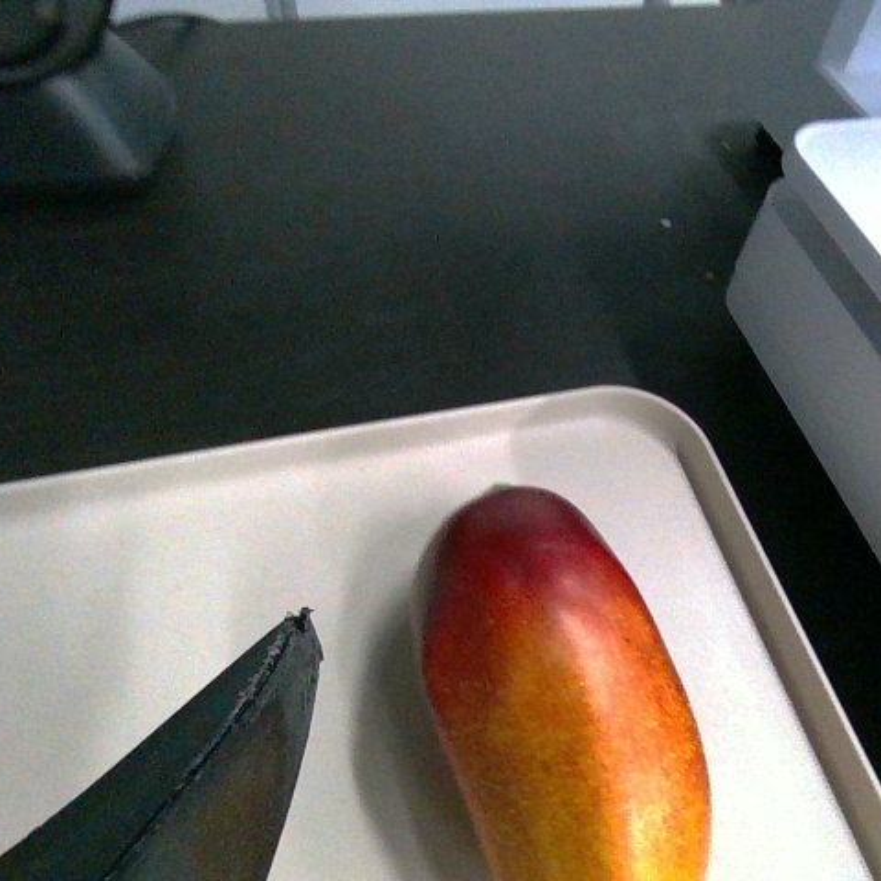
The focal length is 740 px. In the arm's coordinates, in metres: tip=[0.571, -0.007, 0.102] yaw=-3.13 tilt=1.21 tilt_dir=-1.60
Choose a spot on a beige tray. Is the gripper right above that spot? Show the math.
Beige tray: pixel (125, 606)
Spot straight below the gripper: (562, 767)
Gap right in the image ≈ -0.125 m
Gap up in the image ≈ 0.060 m
Image right, in the arm's axes = (cos(yaw), sin(yaw)) = (cos(-3.13), sin(-3.13)) = (-1.000, -0.012)
Image up, in the arm's axes = (-sin(yaw), cos(yaw)) = (0.012, -1.000)
Move = gap right × image right + gap up × image up = -0.125 × (-1.000, -0.012) + 0.060 × (0.012, -1.000) = (0.126, -0.058) m
New position = tip + move = (0.571, -0.007) + (0.126, -0.058) = (0.697, -0.065) m
Distance to move = √(0.126² + (-0.058)²) = 0.139 m
Lined up (within 0.02 m)? 0.139 ≥ 0.02, so no
